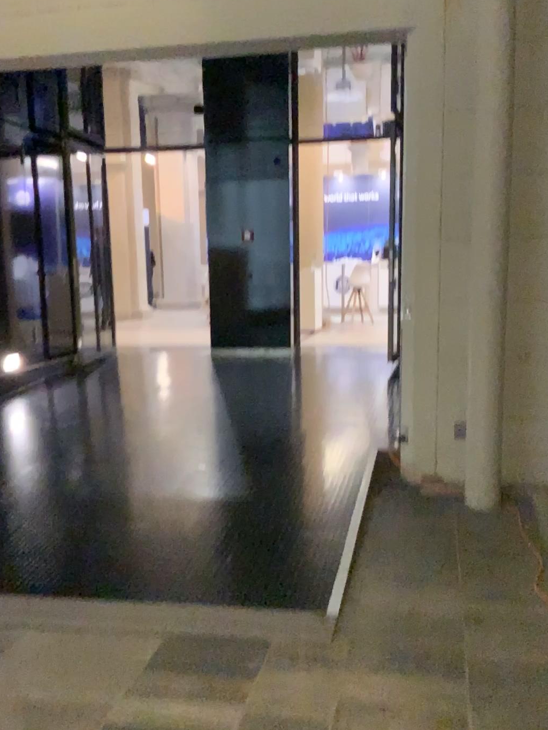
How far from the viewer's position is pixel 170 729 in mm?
2709

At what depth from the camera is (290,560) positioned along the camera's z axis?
3980 mm

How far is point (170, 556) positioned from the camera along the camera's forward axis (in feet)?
13.4

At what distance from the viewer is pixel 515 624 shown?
359 cm

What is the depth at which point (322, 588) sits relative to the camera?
12.1ft

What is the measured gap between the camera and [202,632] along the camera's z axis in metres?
3.43

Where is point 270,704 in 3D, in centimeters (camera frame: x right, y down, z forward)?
(-1, 116, 287)

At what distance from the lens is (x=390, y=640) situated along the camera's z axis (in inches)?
135

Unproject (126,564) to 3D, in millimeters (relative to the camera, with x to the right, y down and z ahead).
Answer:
(-708, 955, 4059)

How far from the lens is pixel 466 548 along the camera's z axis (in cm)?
445

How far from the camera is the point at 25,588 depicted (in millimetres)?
3999

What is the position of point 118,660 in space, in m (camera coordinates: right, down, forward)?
(-0.59, 1.12, 3.19)
